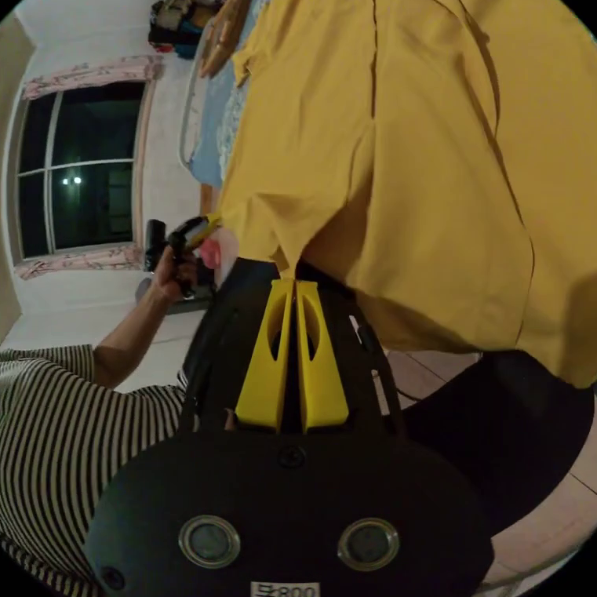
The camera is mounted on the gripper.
When the point at x=139, y=132 and the point at x=127, y=189 are compared by distance to the camera, the closer is the point at x=139, y=132.
The point at x=154, y=140 has a depth from the camera of 2.7 metres.
The distance from the camera to the point at x=142, y=179 is 3.0 metres.
In camera coordinates, the point at x=98, y=277 has a depth of 2.8 metres.
Measured from the camera, the point at x=118, y=280 is 3.1 metres away.
